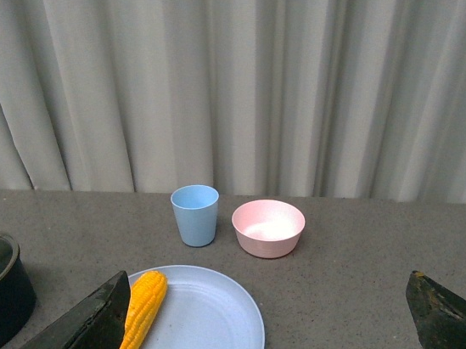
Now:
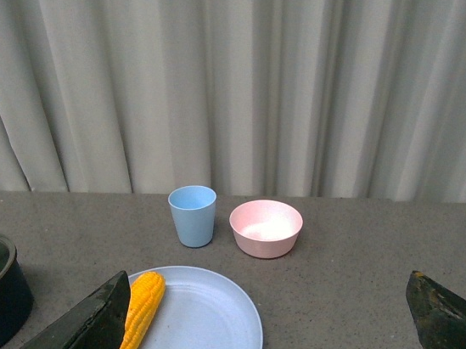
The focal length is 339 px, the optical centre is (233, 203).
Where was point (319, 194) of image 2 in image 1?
[322, 194]
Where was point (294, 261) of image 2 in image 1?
[297, 261]
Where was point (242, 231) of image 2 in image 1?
[244, 230]
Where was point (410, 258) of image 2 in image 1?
[412, 259]
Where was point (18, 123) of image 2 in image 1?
[21, 121]
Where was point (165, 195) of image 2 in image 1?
[168, 194]
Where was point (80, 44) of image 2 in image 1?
[83, 43]
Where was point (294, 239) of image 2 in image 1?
[296, 238]
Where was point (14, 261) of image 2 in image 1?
[17, 259]
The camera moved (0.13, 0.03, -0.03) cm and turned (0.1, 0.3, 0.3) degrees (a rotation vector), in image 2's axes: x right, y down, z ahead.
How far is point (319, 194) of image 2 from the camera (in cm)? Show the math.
Match in image 1: (322, 194)
Lens distortion: small
With the camera's turn undone = (322, 194) rotated by (-0.1, -0.3, -0.3) degrees = (320, 194)
Disparity in x = 320 − 319 = 1 px, too small to triangulate
Estimated depth ≈ 75.1 cm
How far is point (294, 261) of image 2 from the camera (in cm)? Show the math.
Match in image 1: (297, 261)
Lens distortion: small
With the camera's turn undone = (297, 261) rotated by (-0.1, -0.3, -0.3) degrees = (295, 261)
Disparity in x = 295 − 294 = 1 px, too small to triangulate
Estimated depth ≈ 53.5 cm
